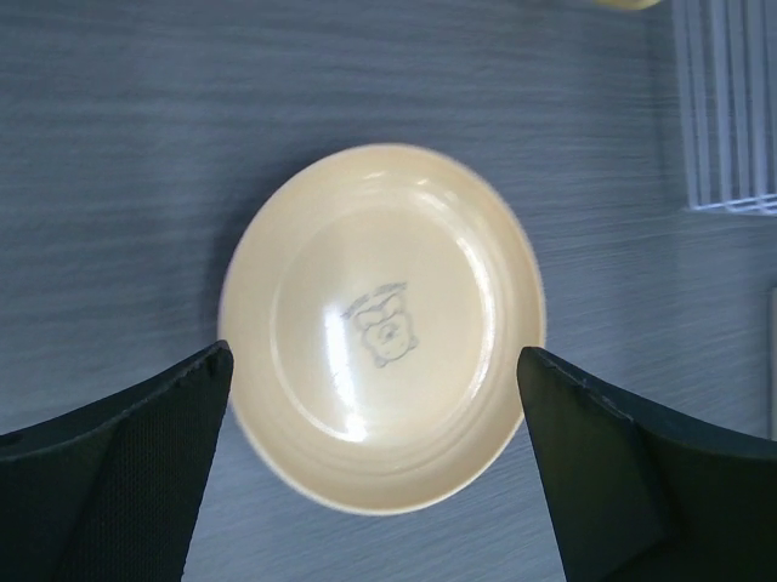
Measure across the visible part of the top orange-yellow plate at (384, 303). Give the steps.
Real size ≈ 19.8 cm
Edge pixels: (350, 150), (417, 508)
Size in pixels = √((417 − 350)² + (508 − 150)²) = 364 px
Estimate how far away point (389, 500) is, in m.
0.261
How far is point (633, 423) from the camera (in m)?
0.084
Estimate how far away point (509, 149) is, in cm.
33.8
